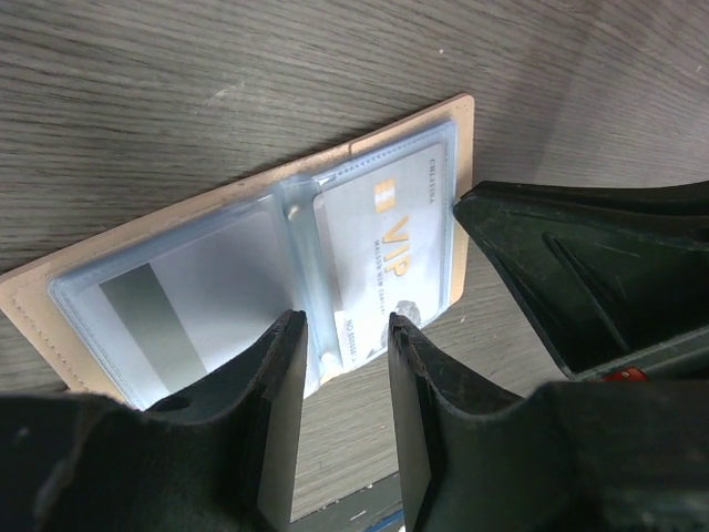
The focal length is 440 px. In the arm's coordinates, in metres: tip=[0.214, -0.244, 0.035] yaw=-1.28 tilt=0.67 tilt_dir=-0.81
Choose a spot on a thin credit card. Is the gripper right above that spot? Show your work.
Thin credit card: pixel (380, 221)
Spot straight below the gripper: (322, 300)
Offset right in the picture ≈ 0.025 m
Offset up in the picture ≈ 0.025 m
Picture right, in the arm's axes = (cos(yaw), sin(yaw)) = (cos(-1.28), sin(-1.28)) = (0.287, -0.958)
Picture up, in the arm's axes = (-sin(yaw), cos(yaw)) = (0.958, 0.287)
Move = offset right × picture right + offset up × picture up = 0.025 × (0.287, -0.958) + 0.025 × (0.958, 0.287) = (0.031, -0.017) m
New position = tip + move = (0.214, -0.244) + (0.031, -0.017) = (0.245, -0.261) m
Length of the move = √(0.031² + (-0.017)²) = 0.035 m
Lined up (within 0.02 m)? 0.035 ≥ 0.02, so no
